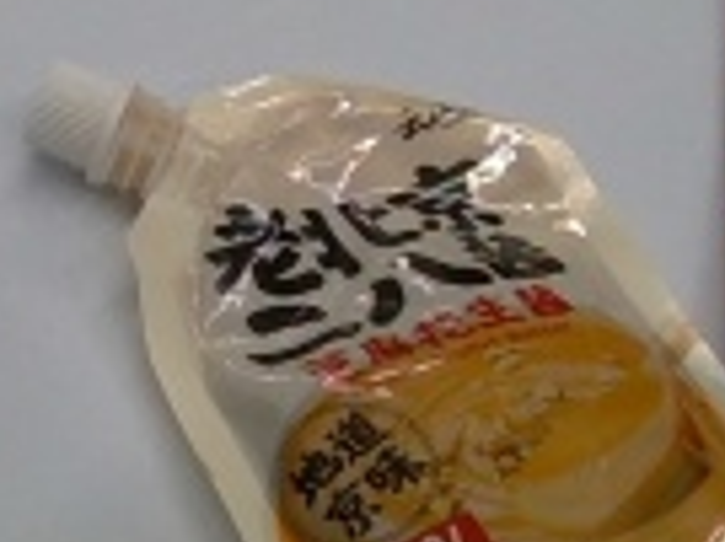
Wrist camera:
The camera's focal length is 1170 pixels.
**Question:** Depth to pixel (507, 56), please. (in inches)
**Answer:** 10.8 inches

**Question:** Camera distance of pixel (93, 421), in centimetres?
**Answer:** 18.3 centimetres

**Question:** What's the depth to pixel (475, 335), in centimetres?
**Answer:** 19.3 centimetres

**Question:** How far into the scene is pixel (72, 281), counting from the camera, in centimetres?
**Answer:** 20.1 centimetres

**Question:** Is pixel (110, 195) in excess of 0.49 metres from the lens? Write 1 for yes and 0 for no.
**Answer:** 0

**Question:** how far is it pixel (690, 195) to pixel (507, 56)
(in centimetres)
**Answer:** 5.1 centimetres

